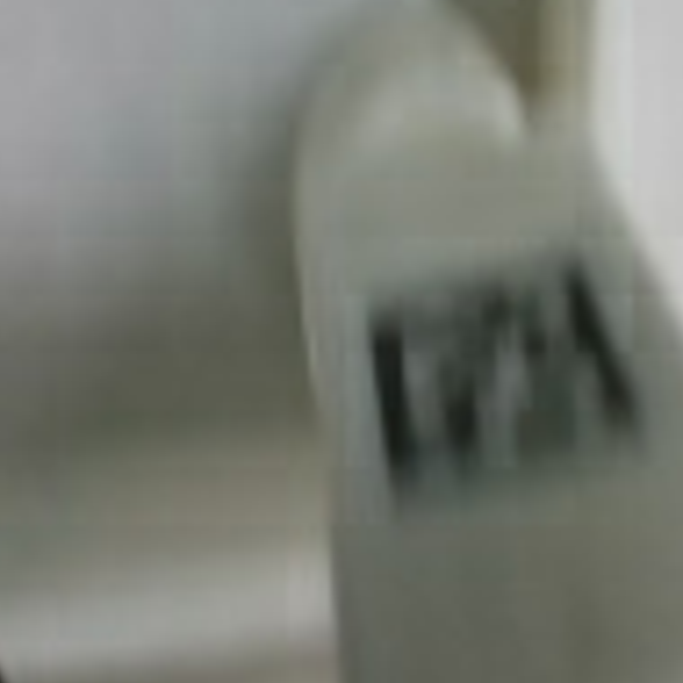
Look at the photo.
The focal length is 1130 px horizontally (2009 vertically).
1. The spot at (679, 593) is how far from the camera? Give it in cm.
7.9 cm.
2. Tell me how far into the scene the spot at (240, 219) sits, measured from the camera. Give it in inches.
6.3 in.
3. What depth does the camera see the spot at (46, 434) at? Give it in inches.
6.5 in.
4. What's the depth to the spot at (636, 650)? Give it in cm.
7.6 cm.
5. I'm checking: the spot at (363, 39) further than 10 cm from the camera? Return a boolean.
True
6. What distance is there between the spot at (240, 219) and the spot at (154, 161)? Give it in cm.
1.3 cm.
